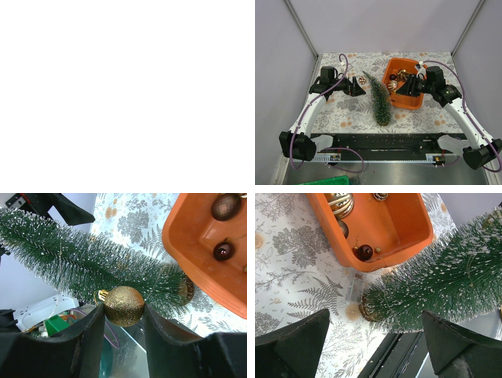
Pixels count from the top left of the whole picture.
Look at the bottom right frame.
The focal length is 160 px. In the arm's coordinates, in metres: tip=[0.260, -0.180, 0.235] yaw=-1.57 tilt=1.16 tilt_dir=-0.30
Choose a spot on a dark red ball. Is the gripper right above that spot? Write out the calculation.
Dark red ball: at (365, 252)
Spot straight below the gripper: (315, 318)
Error right in the image ≈ 0.090 m
Error up in the image ≈ 0.159 m
Image right, in the arm's axes = (cos(yaw), sin(yaw)) = (cos(-1.57), sin(-1.57)) = (0.001, -1.000)
Image up, in the arm's axes = (-sin(yaw), cos(yaw)) = (1.000, 0.001)
Move = error right · image right + error up · image up = 0.090 · (0.001, -1.000) + 0.159 · (1.000, 0.001) = (0.159, -0.090) m
Target = tip + move = (0.260, -0.180) + (0.159, -0.090) = (0.419, -0.270) m
Distance to move = √(0.159² + (-0.090)²) = 0.183 m
Lined up (within 0.02 m)? 0.183 ≥ 0.02, so no
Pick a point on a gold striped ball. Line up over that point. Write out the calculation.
Gold striped ball: at (341, 203)
Spot straight below the gripper: (315, 318)
Error right in the image ≈ 0.012 m
Error up in the image ≈ 0.230 m
Image right, in the arm's axes = (cos(yaw), sin(yaw)) = (cos(-1.57), sin(-1.57)) = (0.001, -1.000)
Image up, in the arm's axes = (-sin(yaw), cos(yaw)) = (1.000, 0.001)
Move = error right · image right + error up · image up = 0.012 · (0.001, -1.000) + 0.230 · (1.000, 0.001) = (0.230, -0.012) m
Target = tip + move = (0.260, -0.180) + (0.230, -0.012) = (0.490, -0.192) m
Distance to move = √(0.230² + (-0.012)²) = 0.230 m
Lined up before the move (within 0.02 m)? 0.230 ≥ 0.02, so no
